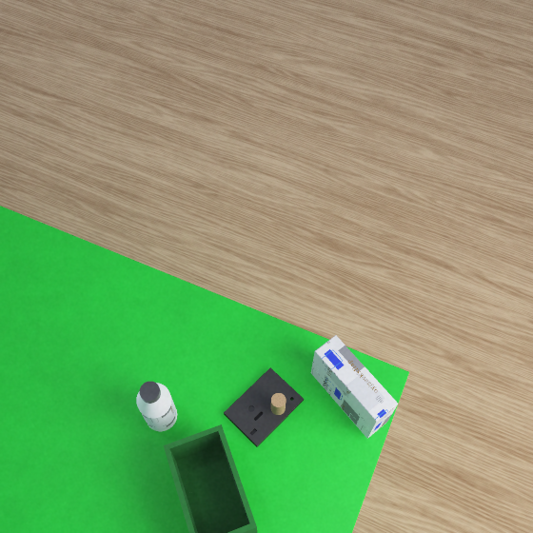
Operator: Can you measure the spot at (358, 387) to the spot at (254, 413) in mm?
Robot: 184
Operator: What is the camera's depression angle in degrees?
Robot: 61
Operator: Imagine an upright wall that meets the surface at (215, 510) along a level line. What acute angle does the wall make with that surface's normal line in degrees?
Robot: 0
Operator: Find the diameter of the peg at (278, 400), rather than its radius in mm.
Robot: 24
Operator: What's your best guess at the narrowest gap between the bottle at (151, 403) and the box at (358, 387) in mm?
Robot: 232
